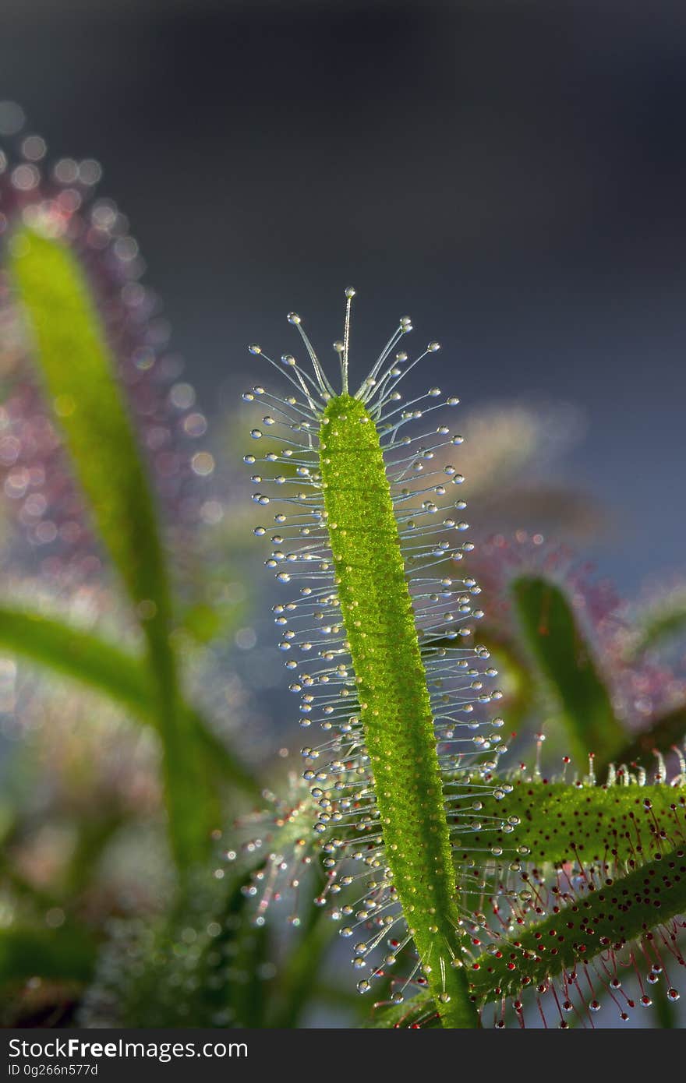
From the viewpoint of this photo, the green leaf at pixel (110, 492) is 7.9 centimeters away.
